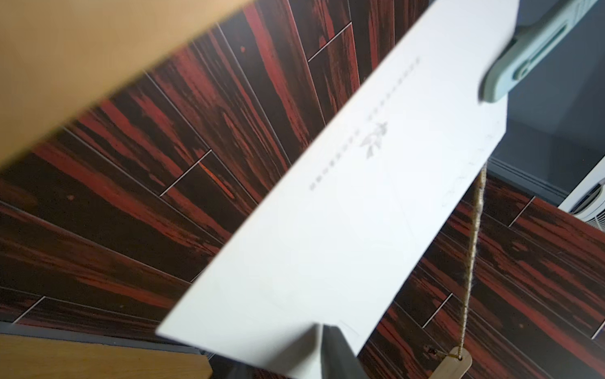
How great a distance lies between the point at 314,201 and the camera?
0.08 meters

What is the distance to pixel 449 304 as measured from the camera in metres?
0.70

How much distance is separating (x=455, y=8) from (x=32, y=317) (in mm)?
610

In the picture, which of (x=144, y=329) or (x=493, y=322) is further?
(x=493, y=322)

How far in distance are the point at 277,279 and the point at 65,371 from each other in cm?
52.3

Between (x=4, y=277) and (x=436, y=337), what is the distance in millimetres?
817

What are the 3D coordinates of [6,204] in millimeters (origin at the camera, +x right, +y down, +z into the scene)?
(-352, 17, 300)

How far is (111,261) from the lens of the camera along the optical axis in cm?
43.5

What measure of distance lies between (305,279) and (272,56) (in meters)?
0.40

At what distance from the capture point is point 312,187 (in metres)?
0.07

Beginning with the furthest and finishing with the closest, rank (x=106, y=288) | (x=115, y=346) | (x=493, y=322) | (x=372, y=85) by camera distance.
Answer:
(x=493, y=322) > (x=115, y=346) > (x=106, y=288) > (x=372, y=85)

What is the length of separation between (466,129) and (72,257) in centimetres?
51.0

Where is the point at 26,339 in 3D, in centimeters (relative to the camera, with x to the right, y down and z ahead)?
(-40.3, 20.4, 37.1)

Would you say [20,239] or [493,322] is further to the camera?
[493,322]

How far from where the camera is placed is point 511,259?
70.6 centimetres

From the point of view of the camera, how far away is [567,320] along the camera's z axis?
2.062 ft

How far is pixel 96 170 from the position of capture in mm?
343

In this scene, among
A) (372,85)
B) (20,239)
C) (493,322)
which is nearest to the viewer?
(372,85)

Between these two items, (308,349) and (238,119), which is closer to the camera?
(308,349)

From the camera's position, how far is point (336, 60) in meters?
0.52

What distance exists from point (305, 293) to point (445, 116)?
8.1 centimetres

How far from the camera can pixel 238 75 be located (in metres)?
0.40

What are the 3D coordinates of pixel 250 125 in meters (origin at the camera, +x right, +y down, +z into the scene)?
(-0.090, -0.104, 0.466)
